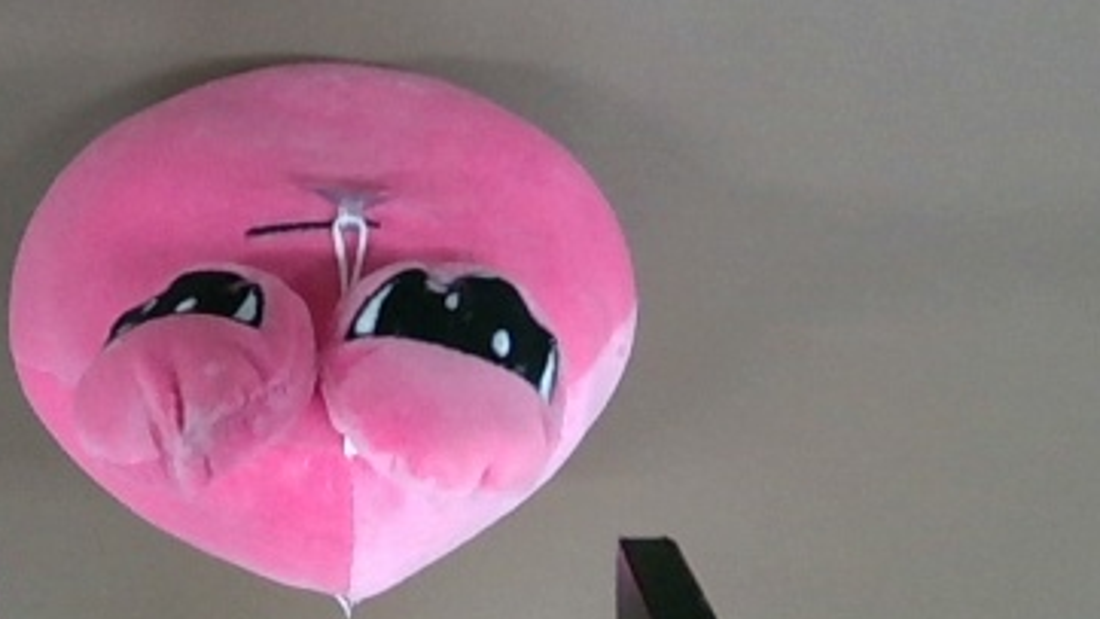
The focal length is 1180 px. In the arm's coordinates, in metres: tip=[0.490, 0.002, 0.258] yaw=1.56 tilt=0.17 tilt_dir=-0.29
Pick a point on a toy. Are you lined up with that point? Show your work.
Toy: at (324, 303)
Where the gripper would land: (359, 220)
Error right in the picture ≈ -0.007 m
Error up in the picture ≈ -0.012 m
Picture right, in the arm's axes = (cos(yaw), sin(yaw)) = (cos(1.56), sin(1.56)) = (0.011, 1.000)
Picture up, in the arm's axes = (-sin(yaw), cos(yaw)) = (-1.000, 0.011)
Move = error right * picture right + error up * picture up = -0.007 * (0.011, 1.000) + (-0.012) * (-1.000, 0.011) = (0.012, -0.007) m
Goal = tip + move = (0.490, 0.002) + (0.012, -0.007) = (0.502, -0.005) m
Distance to move = sqrt(0.012^2 + (-0.007)^2) = 0.014 m
Lined up (within 0.02 m)? 0.014 < 0.02, so yes
